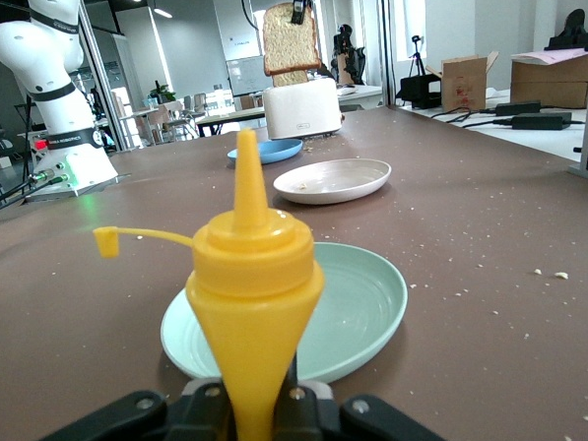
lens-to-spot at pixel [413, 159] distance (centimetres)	75.5
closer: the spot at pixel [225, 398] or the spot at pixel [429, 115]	spot at pixel [225, 398]
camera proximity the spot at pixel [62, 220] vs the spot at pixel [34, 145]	spot at pixel [62, 220]
